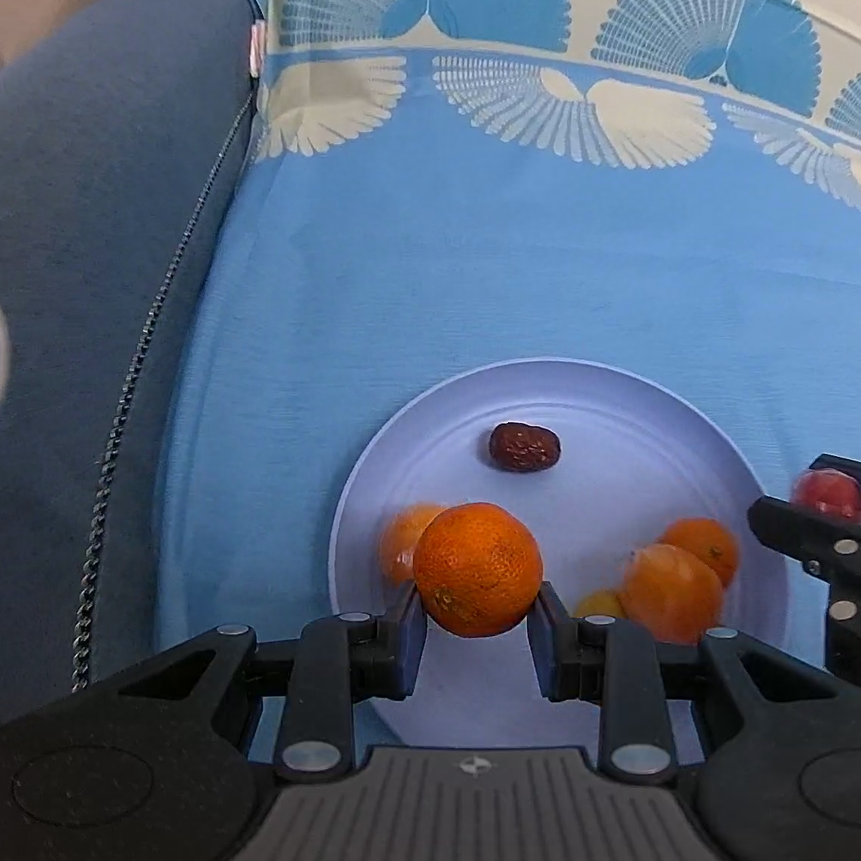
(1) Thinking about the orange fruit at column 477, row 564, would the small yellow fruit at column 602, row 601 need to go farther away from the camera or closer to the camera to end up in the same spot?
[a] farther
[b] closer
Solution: [b] closer
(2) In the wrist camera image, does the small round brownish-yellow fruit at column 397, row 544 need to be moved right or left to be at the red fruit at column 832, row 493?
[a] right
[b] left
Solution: [a] right
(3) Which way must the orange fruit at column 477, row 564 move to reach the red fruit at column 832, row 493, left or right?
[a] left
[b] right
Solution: [b] right
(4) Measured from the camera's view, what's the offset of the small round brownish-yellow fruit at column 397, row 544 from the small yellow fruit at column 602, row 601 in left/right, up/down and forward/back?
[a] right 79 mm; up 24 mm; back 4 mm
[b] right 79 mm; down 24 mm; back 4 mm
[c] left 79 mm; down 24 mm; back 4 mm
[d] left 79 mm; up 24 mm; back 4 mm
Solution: [d] left 79 mm; up 24 mm; back 4 mm
